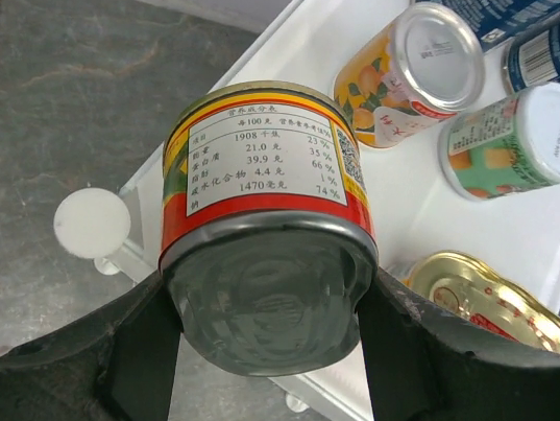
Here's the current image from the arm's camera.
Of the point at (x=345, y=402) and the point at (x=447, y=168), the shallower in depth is the point at (x=345, y=402).
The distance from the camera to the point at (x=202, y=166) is 3.8 inches.
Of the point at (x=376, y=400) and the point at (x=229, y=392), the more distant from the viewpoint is the point at (x=229, y=392).
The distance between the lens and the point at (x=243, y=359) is 4.9 inches.
